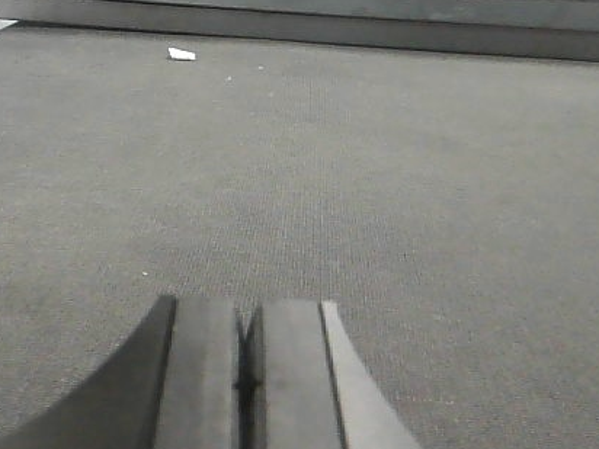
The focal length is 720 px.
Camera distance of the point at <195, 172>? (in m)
0.547 meters

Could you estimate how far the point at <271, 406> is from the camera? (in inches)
3.4 inches

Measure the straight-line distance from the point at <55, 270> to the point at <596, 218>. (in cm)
37.6 centimeters

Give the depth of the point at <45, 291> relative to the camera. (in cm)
37.8 centimeters

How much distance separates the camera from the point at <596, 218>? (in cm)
53.8 centimeters

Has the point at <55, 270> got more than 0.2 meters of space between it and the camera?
yes

